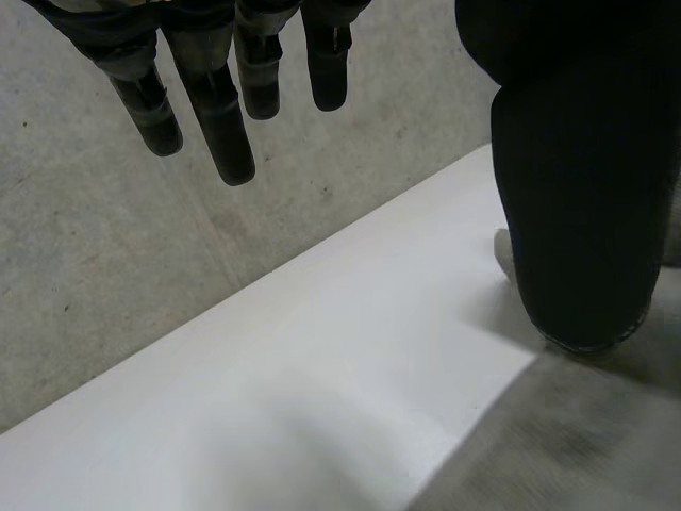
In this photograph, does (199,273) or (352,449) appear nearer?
(352,449)

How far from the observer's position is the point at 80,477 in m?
0.38

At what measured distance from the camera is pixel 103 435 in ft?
1.40

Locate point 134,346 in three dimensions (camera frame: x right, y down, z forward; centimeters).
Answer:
(-28.9, 12.2, 58.0)

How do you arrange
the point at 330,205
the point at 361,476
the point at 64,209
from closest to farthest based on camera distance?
1. the point at 361,476
2. the point at 64,209
3. the point at 330,205

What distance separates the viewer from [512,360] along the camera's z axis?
0.32 meters

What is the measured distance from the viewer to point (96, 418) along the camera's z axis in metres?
0.46

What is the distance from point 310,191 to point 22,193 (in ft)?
1.30

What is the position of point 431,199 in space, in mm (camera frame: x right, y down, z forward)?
(156, -103, 724)

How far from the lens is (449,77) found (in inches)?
34.19

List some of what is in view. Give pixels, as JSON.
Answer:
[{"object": "towel", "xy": [565, 447]}]

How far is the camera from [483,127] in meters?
0.94

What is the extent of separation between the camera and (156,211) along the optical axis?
58.2cm

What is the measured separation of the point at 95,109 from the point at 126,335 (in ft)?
0.99

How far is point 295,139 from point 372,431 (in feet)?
1.67

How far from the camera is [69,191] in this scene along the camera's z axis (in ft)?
1.72

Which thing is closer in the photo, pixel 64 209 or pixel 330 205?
pixel 64 209

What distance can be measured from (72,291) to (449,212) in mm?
537
